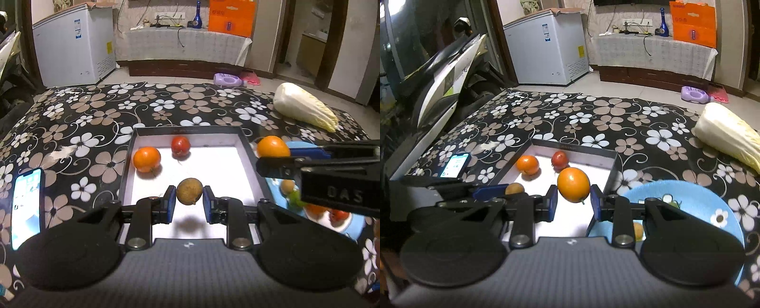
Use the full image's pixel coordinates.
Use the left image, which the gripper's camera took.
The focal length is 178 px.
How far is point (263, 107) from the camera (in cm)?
43.1
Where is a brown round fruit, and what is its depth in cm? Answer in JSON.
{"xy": [189, 191], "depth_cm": 14.6}
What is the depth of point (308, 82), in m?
2.203
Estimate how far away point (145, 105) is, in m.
0.402
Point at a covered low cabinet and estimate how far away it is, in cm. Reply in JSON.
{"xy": [184, 45], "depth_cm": 146.0}
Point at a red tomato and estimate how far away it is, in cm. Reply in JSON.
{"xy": [180, 145], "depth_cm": 26.7}
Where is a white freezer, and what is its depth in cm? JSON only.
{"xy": [73, 45], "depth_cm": 120.9}
